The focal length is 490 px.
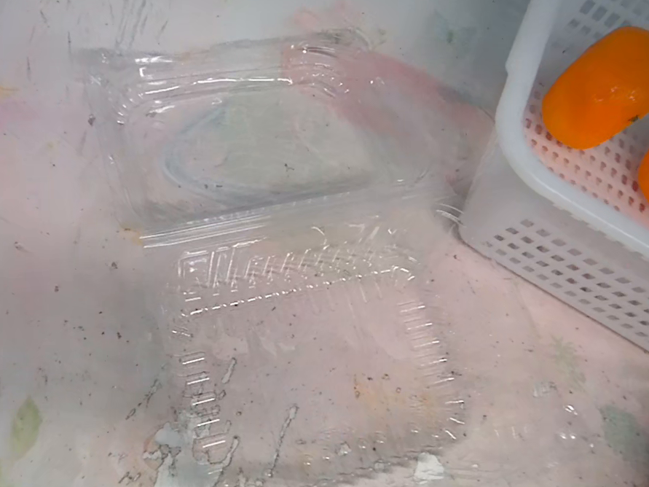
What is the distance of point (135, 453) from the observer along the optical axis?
249 mm

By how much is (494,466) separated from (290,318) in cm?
15.4

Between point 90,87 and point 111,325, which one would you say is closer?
point 111,325

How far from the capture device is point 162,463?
0.252m

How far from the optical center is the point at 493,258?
1.249 ft

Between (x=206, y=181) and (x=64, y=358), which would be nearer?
(x=64, y=358)

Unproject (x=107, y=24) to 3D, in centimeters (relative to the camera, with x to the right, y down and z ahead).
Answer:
(-16.6, -15.4, 36.7)

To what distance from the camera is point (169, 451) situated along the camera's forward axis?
256 mm

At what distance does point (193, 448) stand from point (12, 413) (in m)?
0.104

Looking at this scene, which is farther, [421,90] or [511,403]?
[421,90]

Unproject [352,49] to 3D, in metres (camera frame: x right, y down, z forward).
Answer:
(0.017, -0.144, 0.435)

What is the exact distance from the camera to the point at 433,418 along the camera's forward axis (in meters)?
0.321

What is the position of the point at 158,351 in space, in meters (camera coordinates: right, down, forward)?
(-0.101, 0.061, 0.277)

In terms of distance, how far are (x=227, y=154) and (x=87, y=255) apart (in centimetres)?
12.0

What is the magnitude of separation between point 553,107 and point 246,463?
33.4 centimetres

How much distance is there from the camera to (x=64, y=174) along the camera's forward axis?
0.305 meters

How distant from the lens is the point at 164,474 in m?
0.250

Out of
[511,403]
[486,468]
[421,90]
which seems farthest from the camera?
[421,90]

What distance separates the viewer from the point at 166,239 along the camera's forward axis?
30.9 cm

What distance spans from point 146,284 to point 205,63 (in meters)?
0.176

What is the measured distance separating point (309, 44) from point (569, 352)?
0.289 meters

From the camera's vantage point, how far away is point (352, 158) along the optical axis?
387 mm

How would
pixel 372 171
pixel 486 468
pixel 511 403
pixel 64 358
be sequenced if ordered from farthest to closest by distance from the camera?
1. pixel 372 171
2. pixel 511 403
3. pixel 486 468
4. pixel 64 358
